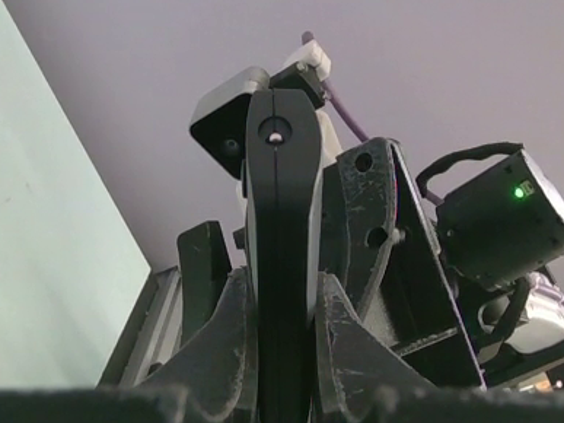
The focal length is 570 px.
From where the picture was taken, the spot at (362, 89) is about 72.9 cm away.
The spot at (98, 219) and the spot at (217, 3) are 29.4 cm apart.
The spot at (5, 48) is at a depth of 57.9 cm.
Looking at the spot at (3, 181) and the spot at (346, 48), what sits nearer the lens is the spot at (3, 181).
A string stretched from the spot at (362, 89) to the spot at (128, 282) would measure 37.3 cm.
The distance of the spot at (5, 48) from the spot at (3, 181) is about 17.4 cm.
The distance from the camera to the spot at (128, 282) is 65.4 cm.
